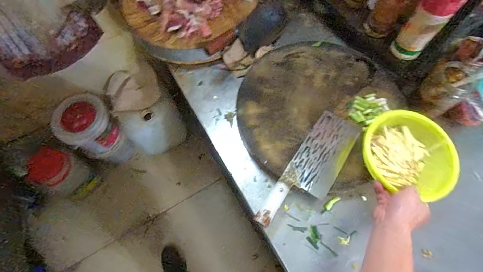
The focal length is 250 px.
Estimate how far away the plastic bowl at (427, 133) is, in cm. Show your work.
Opposite edges: (362, 156), (458, 156)
Actual size ≈ 19.5 cm
Size in pixels = 458 - 362 = 96 px
Depth = focal length * actual size / size in pixels = 250 * 19.5 / 96 = 50.8 cm
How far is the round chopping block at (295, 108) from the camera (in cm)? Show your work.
Opposite edges: (236, 106), (406, 106)
Actual size ≈ 42.2 cm
Size in pixels = 406 - 236 = 170 px
Depth = focal length * actual size / size in pixels = 250 * 42.2 / 170 = 62.1 cm
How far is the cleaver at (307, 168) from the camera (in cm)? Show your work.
Opposite edges: (337, 116), (266, 226)
Actual size ≈ 29.0 cm
Size in pixels = sqrt((337 - 266)^2 + (226 - 116)^2) = 131 px
Depth = focal length * actual size / size in pixels = 250 * 29.0 / 131 = 55.3 cm
